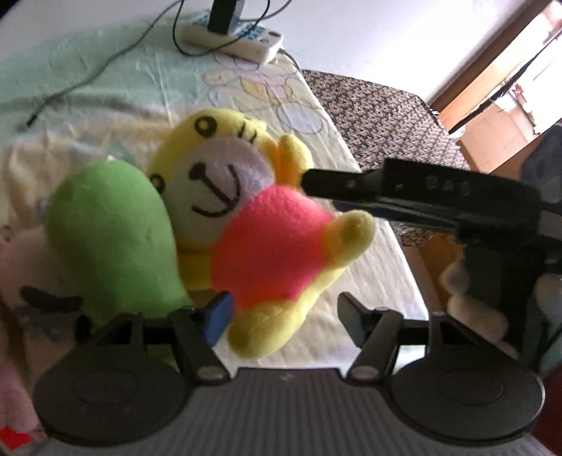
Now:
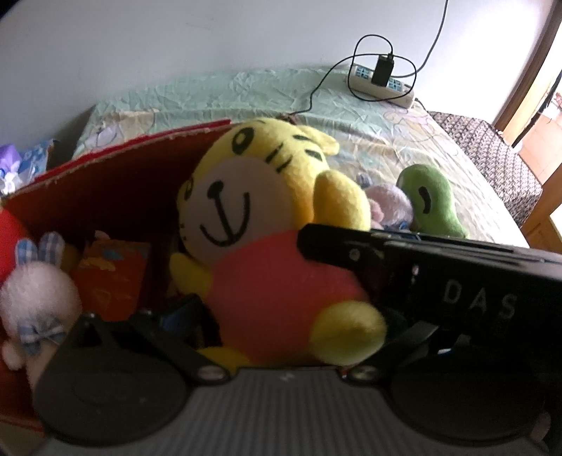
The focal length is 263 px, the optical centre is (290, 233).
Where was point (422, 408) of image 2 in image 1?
on the gripper
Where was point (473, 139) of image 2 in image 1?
[391, 115]
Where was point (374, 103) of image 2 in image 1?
[204, 58]
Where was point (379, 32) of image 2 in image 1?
out of view
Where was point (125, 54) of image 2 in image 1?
out of view
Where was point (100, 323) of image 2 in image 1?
on the gripper
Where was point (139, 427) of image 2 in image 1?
on the gripper
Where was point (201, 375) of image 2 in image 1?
on the gripper
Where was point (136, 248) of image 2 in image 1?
out of view
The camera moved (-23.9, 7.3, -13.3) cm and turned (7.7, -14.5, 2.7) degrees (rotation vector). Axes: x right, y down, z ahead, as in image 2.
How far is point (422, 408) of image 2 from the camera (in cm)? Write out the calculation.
Same point in image 1: it moves with the camera, so can't triangulate
Depth ≈ 4.3 cm
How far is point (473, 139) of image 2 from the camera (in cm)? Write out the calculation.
Same point in image 1: (391, 115)
Lens distortion: too large to triangulate
Depth ≈ 79.3 cm
